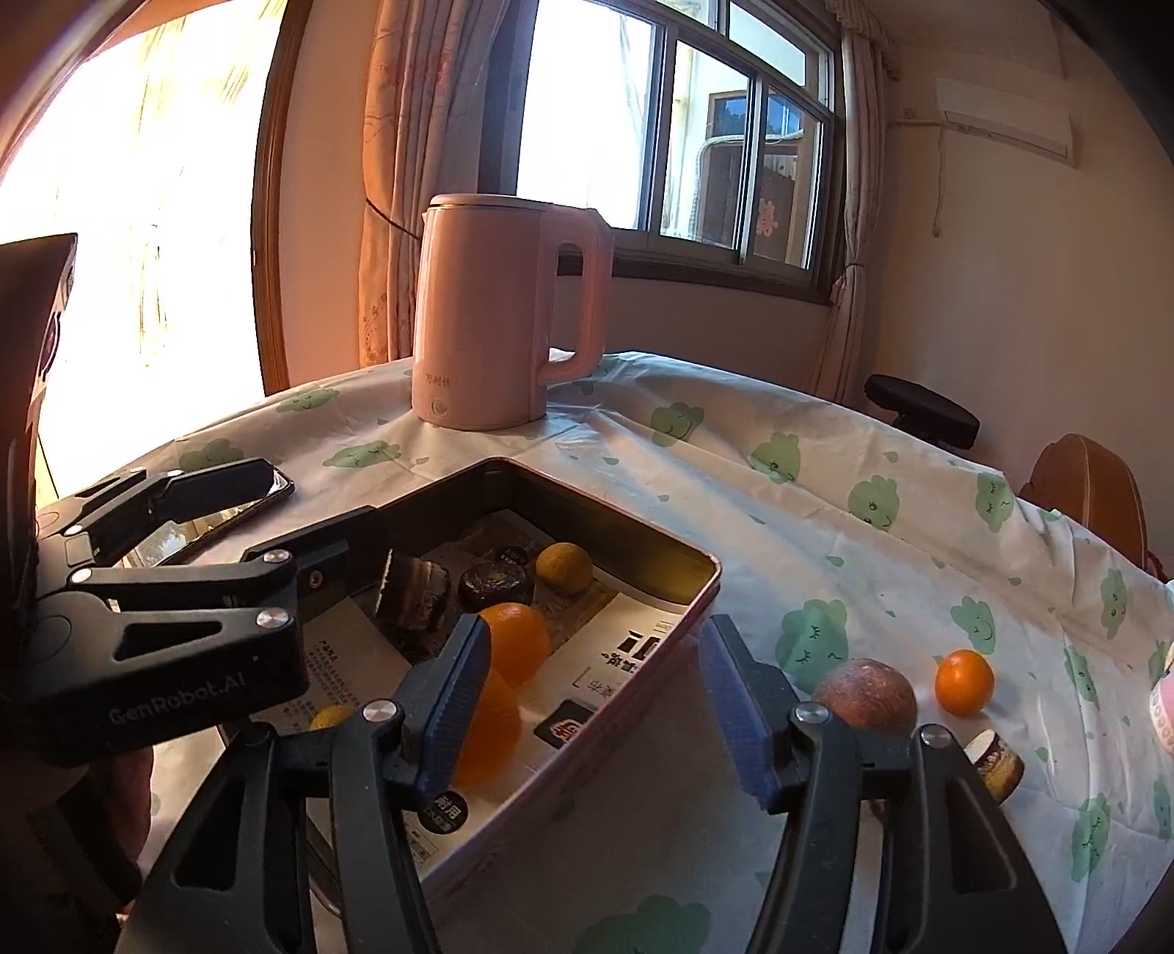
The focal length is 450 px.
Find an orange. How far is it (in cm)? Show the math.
Pixel: (519, 637)
Opposite edges: (509, 603), (527, 681)
Span in pixels = √((527 − 509)² + (681 − 603)²) = 80 px
Real span ≈ 3.2 cm
Distance from the camera = focal length × real span ÷ span in pixels = 450 × 3.2 ÷ 80 = 18.0 cm
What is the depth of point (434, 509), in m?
0.237
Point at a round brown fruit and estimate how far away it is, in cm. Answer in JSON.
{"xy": [866, 693], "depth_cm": 13.6}
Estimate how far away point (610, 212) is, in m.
1.208
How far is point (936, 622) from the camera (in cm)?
22.3
